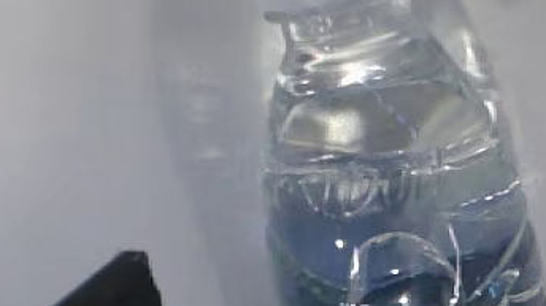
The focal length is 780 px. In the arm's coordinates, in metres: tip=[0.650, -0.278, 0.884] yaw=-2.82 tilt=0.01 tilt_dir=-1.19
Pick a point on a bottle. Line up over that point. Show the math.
Bottle: at (402, 233)
Spot straight below the gripper: (378, 157)
Gap right in the image ≈ 0.004 m
Gap up in the image ≈ -0.015 m
Image right, in the arm's axes = (cos(yaw), sin(yaw)) = (cos(-2.82), sin(-2.82)) = (-0.949, -0.316)
Image up, in the arm's axes = (-sin(yaw), cos(yaw)) = (0.316, -0.949)
Move = gap right × image right + gap up × image up = 0.004 × (-0.949, -0.316) + (-0.015) × (0.316, -0.949) = (-0.009, 0.013) m
Target = tip + move = (0.650, -0.278) + (-0.009, 0.013) = (0.641, -0.265) m
Length of the move = √((-0.009)² + 0.013²) = 0.016 m
Already lined up (within 0.02 m)? 0.016 < 0.02, so yes
